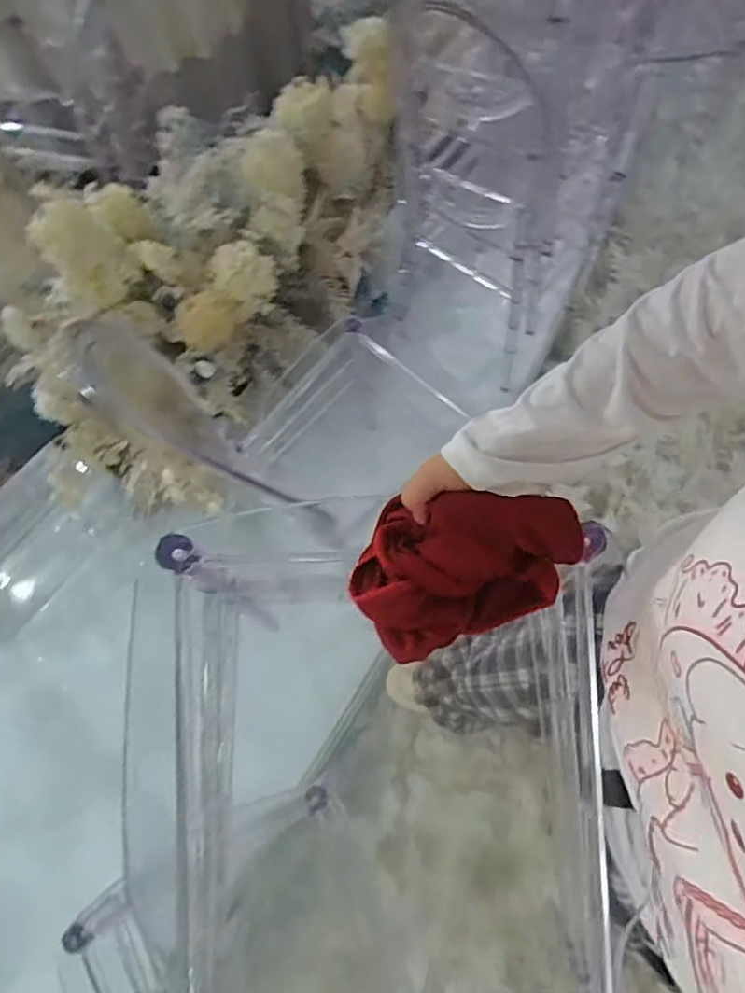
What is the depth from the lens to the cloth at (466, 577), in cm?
40.4
